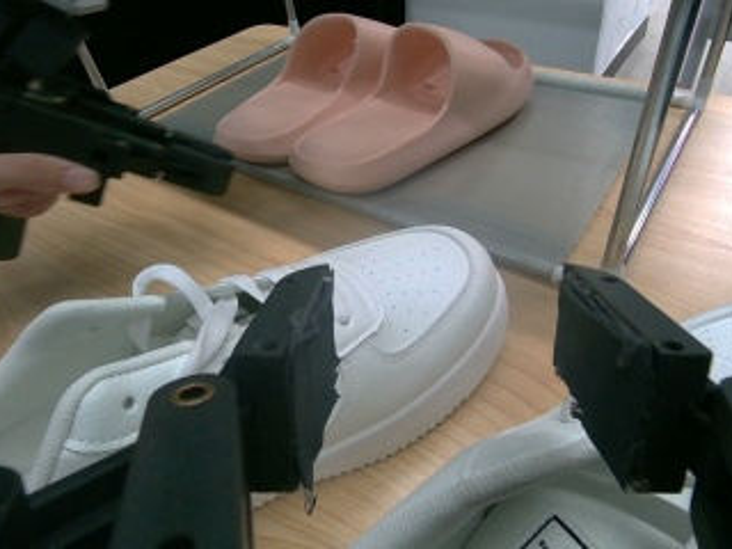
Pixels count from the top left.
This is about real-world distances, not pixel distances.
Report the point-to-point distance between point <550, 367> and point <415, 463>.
Approximately 85 mm.
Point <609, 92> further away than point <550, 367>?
yep
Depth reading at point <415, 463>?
About 222 mm.
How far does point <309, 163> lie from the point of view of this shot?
It's 368 mm away.
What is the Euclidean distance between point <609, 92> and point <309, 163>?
I'd say 287 mm.
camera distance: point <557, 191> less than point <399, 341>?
nope
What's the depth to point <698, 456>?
I'd estimate 68 mm.
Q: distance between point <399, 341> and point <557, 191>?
Straight line: 208 mm.
